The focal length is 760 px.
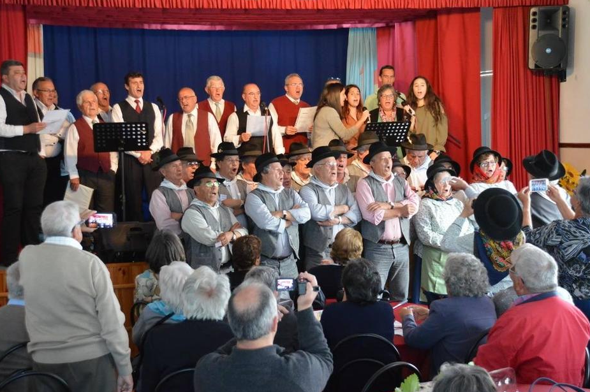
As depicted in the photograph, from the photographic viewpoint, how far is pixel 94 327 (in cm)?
343

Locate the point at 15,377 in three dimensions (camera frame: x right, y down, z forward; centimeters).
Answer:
(-116, 75, 316)

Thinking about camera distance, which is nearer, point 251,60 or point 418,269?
point 418,269

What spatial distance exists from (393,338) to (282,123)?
4.93 m

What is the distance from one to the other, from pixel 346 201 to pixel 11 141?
3102mm

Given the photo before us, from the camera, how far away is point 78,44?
951cm

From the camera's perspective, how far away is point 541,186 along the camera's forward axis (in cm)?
412

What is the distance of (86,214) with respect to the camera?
14.7 ft

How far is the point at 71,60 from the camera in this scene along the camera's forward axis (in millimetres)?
9498

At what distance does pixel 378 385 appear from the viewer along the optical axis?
140 inches

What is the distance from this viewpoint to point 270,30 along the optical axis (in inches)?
395

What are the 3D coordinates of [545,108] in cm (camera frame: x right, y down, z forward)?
(292, -102, 890)

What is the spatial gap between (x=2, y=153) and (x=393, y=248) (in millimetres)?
3646

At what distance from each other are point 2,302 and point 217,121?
3.14m

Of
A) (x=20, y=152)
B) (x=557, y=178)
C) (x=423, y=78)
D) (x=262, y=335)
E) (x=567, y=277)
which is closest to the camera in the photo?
(x=262, y=335)

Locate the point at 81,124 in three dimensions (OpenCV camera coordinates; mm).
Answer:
(-2034, -682, 7308)

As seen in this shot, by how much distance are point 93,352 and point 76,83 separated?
265 inches

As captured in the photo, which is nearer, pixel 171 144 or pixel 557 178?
pixel 557 178

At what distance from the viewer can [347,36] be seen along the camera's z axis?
34.0 ft

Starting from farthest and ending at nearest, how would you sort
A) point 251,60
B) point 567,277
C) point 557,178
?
1. point 251,60
2. point 557,178
3. point 567,277

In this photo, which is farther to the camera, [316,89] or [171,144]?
[316,89]

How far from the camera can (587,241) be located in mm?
3956

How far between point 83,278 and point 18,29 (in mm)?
5143
